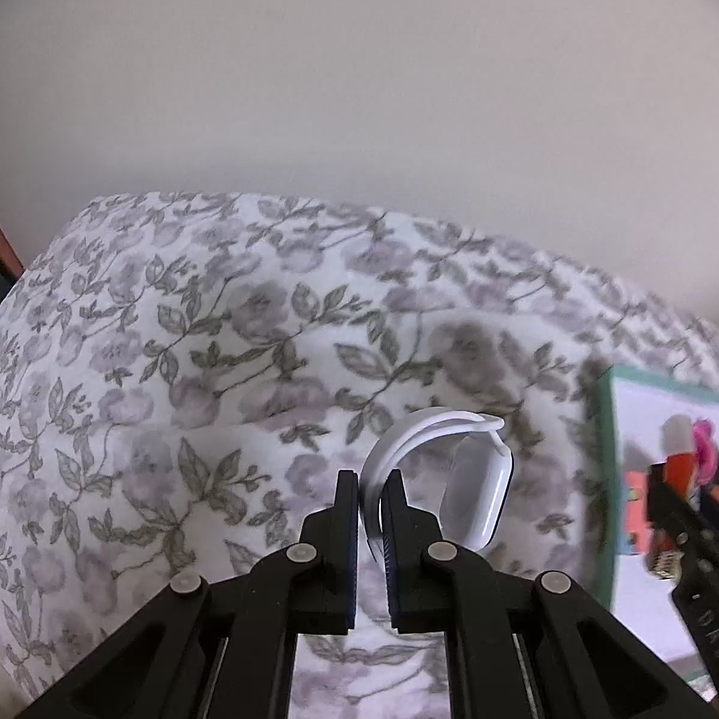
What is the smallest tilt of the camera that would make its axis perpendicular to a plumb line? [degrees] 58
